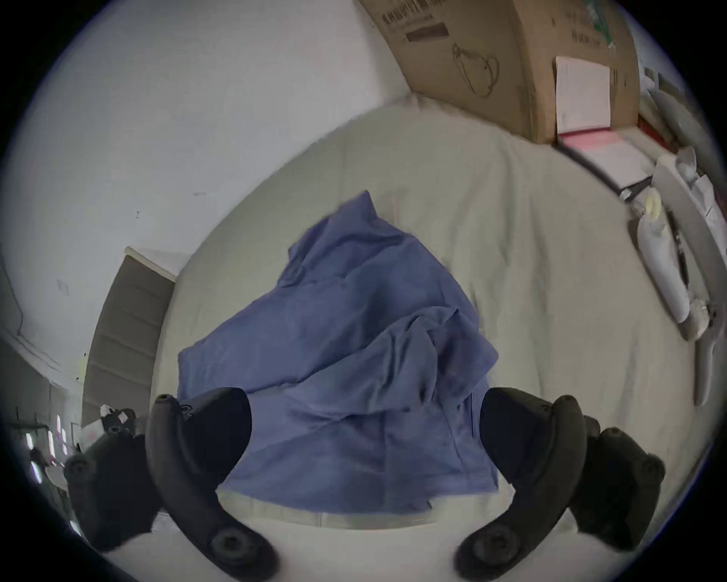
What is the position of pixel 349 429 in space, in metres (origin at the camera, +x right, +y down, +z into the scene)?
(-0.013, 0.135, 0.182)

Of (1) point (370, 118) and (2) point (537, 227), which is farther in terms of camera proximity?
(1) point (370, 118)

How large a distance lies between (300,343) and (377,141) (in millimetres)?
465

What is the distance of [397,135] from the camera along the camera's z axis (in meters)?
0.405

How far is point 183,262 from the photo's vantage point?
92.6 centimetres

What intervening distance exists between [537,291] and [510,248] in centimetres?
5.7

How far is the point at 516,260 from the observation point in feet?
0.620

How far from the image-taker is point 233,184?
714mm

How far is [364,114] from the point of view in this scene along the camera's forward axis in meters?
0.593

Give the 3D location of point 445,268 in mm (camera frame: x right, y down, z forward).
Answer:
(89, -25, 221)

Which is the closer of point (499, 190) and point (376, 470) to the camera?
point (376, 470)

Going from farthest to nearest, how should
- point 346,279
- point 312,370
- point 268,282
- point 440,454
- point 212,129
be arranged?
point 212,129, point 268,282, point 346,279, point 312,370, point 440,454

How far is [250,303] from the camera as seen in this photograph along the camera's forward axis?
14.49 inches

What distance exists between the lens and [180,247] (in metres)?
0.849

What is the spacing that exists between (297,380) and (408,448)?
14.7 cm

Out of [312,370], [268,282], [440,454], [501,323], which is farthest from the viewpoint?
[268,282]

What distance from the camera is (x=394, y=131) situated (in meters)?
0.420

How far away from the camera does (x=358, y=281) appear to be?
0.247 m

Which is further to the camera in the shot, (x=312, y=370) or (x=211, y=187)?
(x=211, y=187)

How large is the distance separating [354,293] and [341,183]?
273mm

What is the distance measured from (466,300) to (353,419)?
160 millimetres

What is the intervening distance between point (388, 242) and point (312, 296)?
12.1cm

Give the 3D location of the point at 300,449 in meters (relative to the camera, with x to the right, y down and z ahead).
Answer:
(-0.071, 0.178, 0.194)
